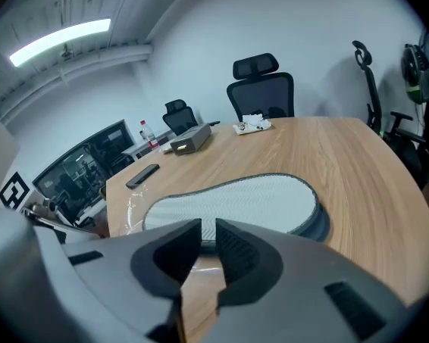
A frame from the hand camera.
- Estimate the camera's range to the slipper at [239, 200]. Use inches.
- I'd say 6.4 in.
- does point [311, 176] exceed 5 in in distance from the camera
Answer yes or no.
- yes
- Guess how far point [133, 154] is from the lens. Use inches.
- Estimated at 58.4 in.
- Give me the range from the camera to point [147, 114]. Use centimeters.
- Maybe 225.3 cm.
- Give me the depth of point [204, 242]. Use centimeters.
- Looks like 13.7 cm.
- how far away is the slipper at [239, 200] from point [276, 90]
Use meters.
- It comes to 0.977 m.
